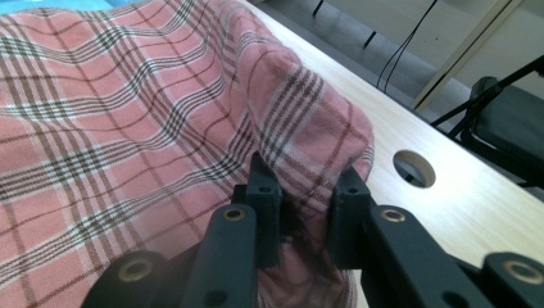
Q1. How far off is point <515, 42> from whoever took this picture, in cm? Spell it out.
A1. One hundred seven centimetres.

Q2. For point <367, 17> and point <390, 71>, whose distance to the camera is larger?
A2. Point <390, 71>.

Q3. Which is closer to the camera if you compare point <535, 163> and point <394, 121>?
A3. Point <394, 121>.

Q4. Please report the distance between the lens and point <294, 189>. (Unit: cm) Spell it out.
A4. Eight centimetres.

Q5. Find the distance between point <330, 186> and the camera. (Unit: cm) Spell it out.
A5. Eight centimetres.

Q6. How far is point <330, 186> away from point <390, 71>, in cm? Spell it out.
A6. One hundred seventy-six centimetres.

